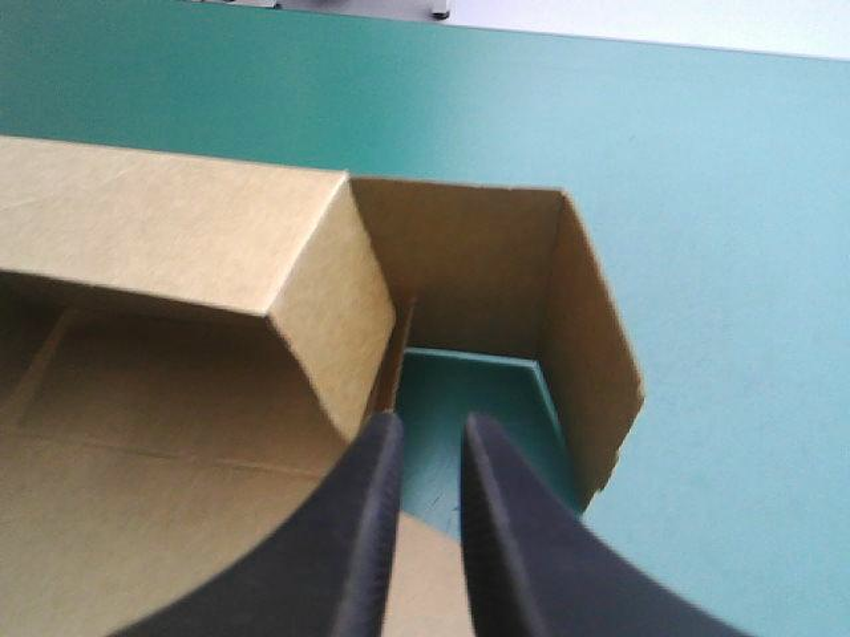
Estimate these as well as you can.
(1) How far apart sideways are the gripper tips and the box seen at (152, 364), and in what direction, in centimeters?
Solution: left by 18.6
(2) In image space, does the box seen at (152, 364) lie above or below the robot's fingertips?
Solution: above
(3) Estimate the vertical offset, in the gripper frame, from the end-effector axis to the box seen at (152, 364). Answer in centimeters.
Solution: down by 13.4
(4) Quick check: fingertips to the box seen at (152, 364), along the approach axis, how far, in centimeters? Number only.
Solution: 29.6
